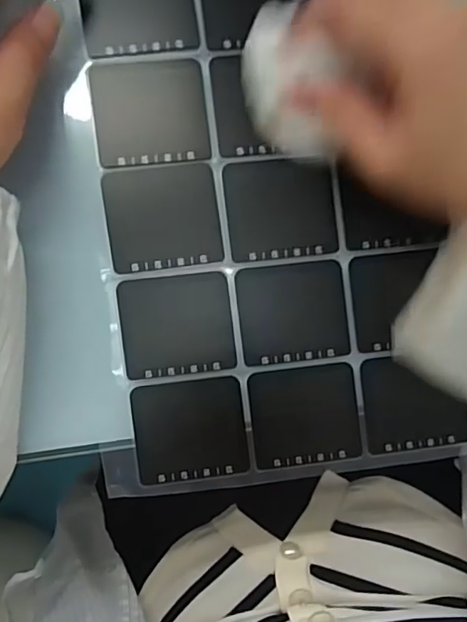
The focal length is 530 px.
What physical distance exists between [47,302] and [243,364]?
0.338 ft

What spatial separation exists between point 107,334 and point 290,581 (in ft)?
0.61

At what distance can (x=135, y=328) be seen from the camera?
266 mm

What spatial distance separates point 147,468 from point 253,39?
0.688 ft

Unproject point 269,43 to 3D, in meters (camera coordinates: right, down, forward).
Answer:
(0.017, -0.120, 0.268)

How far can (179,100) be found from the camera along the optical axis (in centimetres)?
28.6

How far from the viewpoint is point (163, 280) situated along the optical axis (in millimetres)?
272

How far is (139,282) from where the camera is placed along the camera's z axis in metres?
0.27

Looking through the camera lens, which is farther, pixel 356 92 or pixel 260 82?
pixel 260 82

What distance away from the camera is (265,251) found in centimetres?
27.7

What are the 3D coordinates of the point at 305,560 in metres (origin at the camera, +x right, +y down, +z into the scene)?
(0.045, 0.160, 0.315)

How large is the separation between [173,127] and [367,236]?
0.11 meters

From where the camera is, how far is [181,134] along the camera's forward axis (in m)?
0.28

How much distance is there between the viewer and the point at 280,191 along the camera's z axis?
0.925ft

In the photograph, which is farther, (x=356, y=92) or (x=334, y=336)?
(x=334, y=336)

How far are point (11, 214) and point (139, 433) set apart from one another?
0.11 meters

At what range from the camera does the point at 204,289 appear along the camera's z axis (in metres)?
0.27

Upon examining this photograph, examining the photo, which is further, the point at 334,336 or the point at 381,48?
the point at 334,336

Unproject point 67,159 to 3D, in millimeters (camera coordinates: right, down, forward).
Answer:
(-84, -72, 283)

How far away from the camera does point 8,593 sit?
1.429ft

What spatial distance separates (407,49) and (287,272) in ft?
0.35
